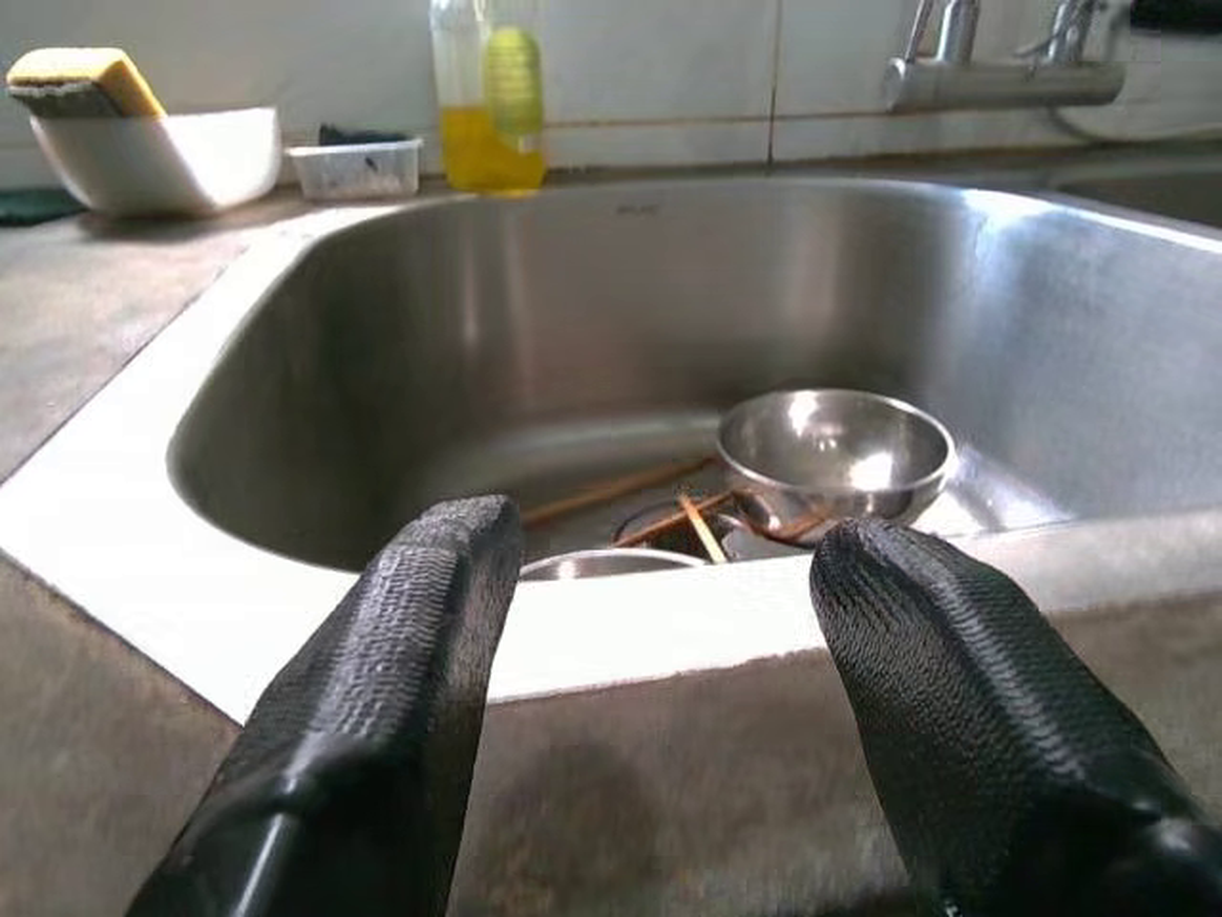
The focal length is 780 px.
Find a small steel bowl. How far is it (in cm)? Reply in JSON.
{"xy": [816, 457], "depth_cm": 53.2}
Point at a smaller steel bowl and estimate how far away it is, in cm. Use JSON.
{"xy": [604, 562], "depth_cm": 44.5}
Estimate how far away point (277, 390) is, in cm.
30.6
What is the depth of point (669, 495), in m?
0.55
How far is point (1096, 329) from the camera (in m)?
0.43
